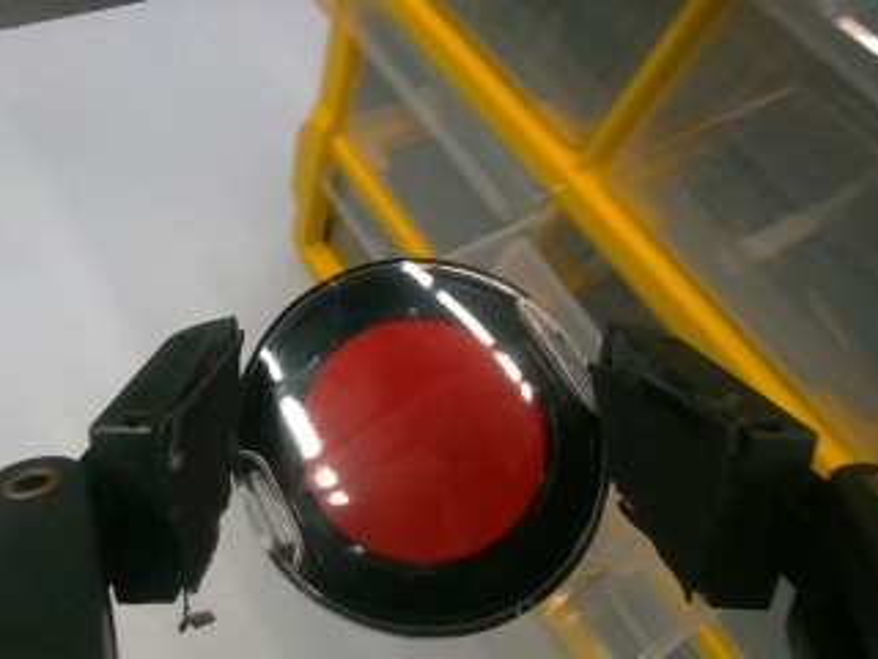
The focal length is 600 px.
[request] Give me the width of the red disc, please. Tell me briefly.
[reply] About 3.2 cm.
